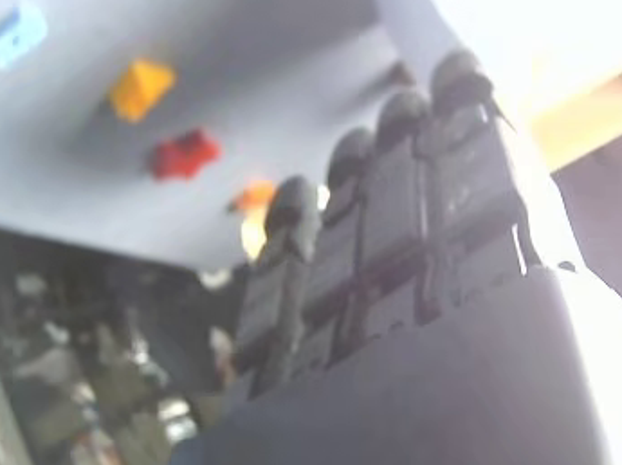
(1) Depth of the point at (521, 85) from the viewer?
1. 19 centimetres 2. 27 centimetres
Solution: 2
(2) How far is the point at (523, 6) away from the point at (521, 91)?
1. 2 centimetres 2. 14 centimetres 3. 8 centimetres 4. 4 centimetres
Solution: 4
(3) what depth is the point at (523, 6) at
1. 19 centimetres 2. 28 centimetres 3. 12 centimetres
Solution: 2
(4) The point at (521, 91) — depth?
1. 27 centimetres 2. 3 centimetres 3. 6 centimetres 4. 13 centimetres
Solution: 1
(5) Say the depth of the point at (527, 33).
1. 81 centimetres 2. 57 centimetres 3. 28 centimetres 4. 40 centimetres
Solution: 3
